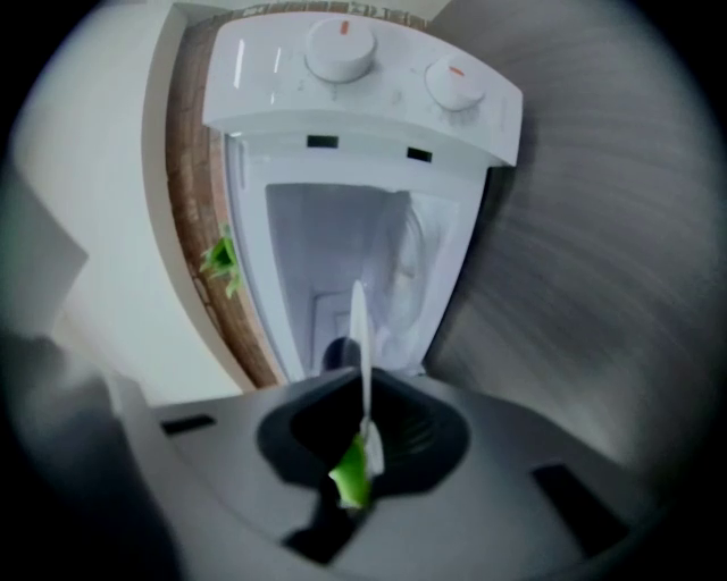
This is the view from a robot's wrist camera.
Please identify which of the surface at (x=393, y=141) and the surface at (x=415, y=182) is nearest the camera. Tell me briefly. the surface at (x=393, y=141)
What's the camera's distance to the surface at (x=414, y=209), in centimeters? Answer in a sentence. It's roughly 23.3 cm from the lens.
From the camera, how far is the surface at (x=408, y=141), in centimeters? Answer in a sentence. It's about 11.1 cm away.
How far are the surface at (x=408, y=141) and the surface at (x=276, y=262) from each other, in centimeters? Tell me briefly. Roughly 15.3 cm.
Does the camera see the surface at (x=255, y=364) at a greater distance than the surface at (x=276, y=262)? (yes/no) Yes
